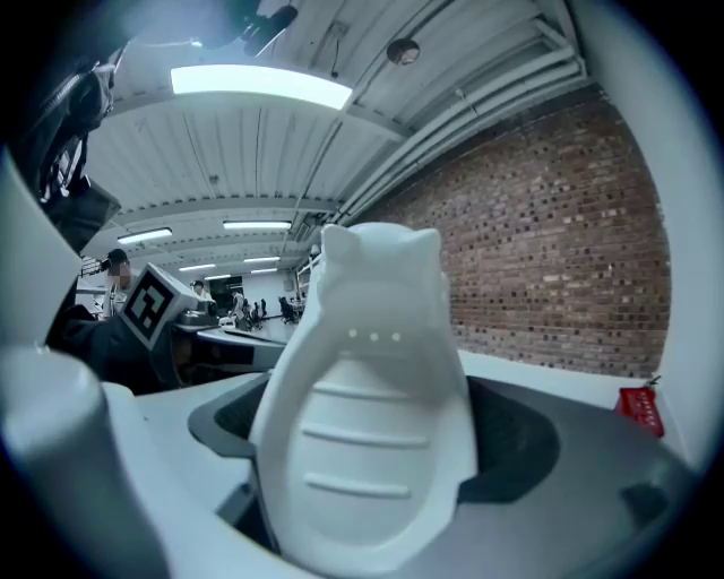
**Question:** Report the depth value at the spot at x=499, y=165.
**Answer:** 1.01 m

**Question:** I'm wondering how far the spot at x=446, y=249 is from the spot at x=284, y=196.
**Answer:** 2.48 m

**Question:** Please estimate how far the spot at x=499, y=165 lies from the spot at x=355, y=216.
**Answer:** 2.38 m

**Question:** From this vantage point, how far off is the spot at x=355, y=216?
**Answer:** 2.98 m

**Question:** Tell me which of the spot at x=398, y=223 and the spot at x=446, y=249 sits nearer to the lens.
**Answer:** the spot at x=446, y=249

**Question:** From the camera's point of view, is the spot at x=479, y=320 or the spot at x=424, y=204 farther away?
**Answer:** the spot at x=424, y=204

